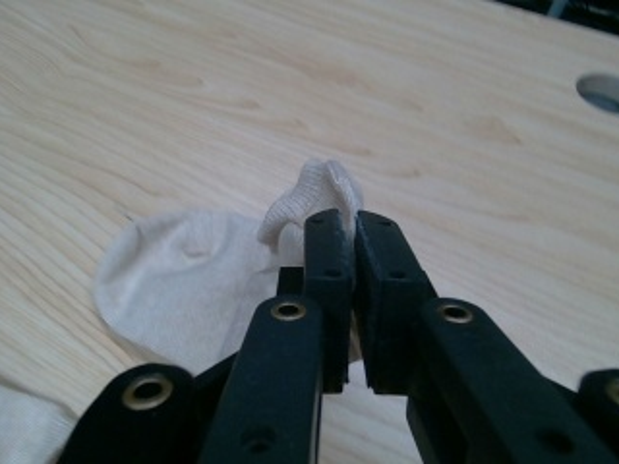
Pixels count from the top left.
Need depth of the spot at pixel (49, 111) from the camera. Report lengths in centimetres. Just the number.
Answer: 28
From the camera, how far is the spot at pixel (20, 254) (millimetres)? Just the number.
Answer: 217
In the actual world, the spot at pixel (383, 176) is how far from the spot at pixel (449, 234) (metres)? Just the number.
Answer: 0.05
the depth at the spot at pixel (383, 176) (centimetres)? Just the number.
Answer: 25
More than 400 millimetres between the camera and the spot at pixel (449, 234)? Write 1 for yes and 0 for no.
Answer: 0
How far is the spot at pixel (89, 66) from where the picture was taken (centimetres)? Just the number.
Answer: 31
